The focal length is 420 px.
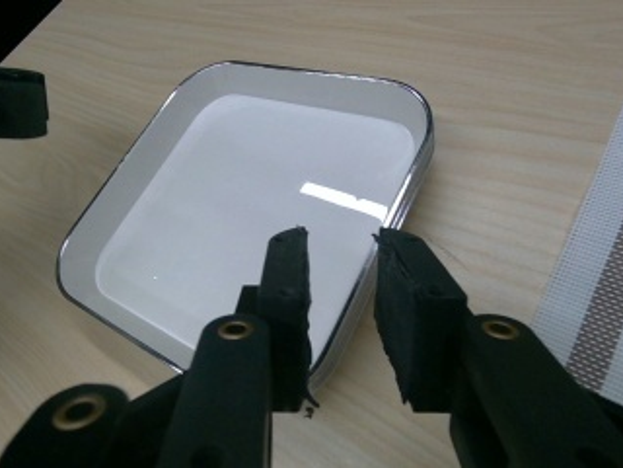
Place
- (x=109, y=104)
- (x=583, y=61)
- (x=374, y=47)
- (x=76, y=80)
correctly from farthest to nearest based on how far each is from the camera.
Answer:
1. (x=76, y=80)
2. (x=109, y=104)
3. (x=374, y=47)
4. (x=583, y=61)

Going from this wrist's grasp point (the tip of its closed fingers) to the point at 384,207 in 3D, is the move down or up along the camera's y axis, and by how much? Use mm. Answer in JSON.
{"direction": "up", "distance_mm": 21}

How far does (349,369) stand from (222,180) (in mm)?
123

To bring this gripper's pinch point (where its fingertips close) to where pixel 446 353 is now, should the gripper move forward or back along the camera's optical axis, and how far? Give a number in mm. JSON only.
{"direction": "back", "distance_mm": 39}

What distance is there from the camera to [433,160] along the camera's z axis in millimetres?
204

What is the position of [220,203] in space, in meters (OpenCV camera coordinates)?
(-0.049, -0.016, 0.226)

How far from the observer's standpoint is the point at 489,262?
0.173m

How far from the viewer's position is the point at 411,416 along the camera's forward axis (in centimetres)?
15.5

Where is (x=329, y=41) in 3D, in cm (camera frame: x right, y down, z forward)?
(1.2, -12.2, 26.8)

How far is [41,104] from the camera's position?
0.187m

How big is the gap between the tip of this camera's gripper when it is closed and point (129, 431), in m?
0.067

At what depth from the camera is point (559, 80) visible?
20.3 cm

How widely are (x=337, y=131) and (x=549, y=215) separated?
0.353 ft

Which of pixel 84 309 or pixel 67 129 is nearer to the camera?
pixel 84 309

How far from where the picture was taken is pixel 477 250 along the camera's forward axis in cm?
17.6

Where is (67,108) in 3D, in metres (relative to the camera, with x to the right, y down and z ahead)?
(-0.193, -0.099, 0.329)

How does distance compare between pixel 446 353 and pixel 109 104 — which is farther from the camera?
pixel 109 104

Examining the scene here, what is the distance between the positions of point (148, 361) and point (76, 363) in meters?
0.044

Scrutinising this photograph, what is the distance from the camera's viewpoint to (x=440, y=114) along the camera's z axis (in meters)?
0.215

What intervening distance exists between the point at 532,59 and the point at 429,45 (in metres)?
0.055

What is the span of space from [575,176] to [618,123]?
0.104 ft

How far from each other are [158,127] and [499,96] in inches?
7.19

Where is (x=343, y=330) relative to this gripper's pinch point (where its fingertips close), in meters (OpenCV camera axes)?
(0.004, 0.026, 0.039)

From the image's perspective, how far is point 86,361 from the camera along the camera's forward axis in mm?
211

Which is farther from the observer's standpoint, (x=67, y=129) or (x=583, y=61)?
(x=67, y=129)

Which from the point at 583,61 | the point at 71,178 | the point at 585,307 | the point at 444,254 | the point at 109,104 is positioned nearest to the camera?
the point at 585,307

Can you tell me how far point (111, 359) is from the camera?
0.207 m
